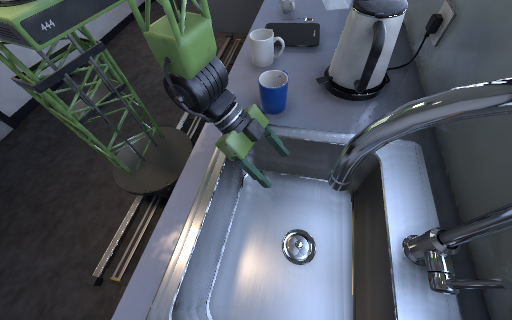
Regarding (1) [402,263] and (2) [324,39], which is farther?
(2) [324,39]

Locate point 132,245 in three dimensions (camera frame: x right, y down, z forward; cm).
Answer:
(-72.6, 50.3, 126.2)

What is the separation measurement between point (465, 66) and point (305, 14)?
69.4 centimetres

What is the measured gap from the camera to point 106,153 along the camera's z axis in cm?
114.4

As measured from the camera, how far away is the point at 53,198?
1514mm

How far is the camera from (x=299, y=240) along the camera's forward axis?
0.581 meters

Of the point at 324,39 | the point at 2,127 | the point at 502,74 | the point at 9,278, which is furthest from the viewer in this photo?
the point at 2,127

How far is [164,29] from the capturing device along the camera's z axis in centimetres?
30.2

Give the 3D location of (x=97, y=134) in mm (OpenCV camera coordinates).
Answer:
(-1355, -218, 1835)

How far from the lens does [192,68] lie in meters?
0.321

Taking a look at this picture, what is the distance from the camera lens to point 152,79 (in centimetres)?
222.0

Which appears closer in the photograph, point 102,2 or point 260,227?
point 260,227

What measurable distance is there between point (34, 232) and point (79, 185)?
0.363 meters

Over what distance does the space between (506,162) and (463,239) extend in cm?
17.2

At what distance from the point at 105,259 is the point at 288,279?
1186 millimetres

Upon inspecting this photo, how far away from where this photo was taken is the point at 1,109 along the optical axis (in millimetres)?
1870

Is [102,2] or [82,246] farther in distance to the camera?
[82,246]

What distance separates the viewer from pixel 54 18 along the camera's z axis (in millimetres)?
581

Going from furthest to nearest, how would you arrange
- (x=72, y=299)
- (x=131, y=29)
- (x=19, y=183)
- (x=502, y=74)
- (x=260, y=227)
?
(x=131, y=29) > (x=19, y=183) > (x=72, y=299) > (x=260, y=227) > (x=502, y=74)

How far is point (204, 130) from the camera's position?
611 mm

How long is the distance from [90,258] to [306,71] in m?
1.544

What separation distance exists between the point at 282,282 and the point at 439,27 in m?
0.798

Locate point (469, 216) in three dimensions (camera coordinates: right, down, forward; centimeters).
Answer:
(40.5, 10.7, 40.7)
